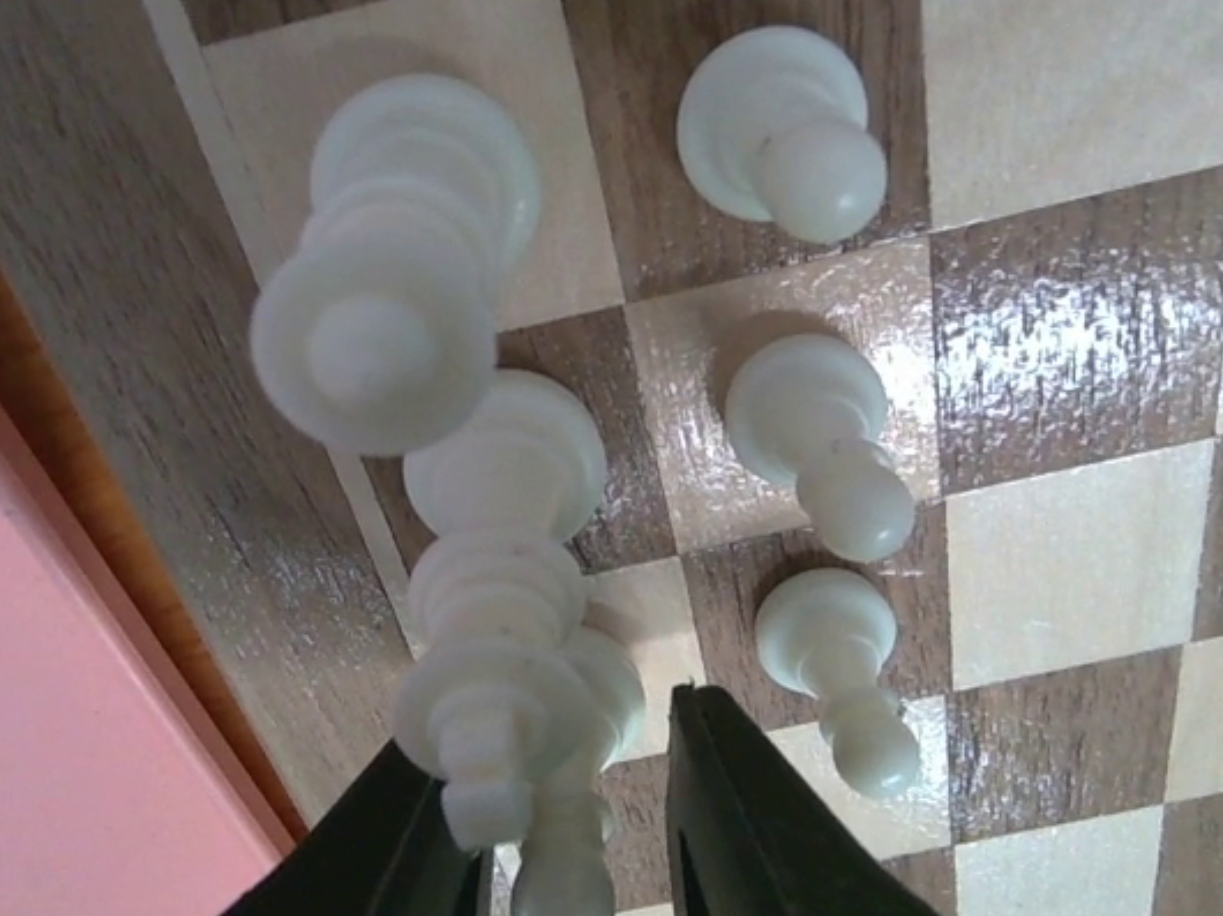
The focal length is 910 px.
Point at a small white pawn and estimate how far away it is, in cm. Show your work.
Position in the image: (824, 628)
Edges: (787, 582), (920, 768)
Apparent size = √((920 − 787)² + (768 − 582)²) = 229 px
Actual size ≈ 2.3 cm
Distance = focal length × actual size / apparent size = 910 × 2.3 / 229 = 9.1 cm
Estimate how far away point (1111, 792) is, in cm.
12.4
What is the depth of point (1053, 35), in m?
0.077
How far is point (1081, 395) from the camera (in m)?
0.094
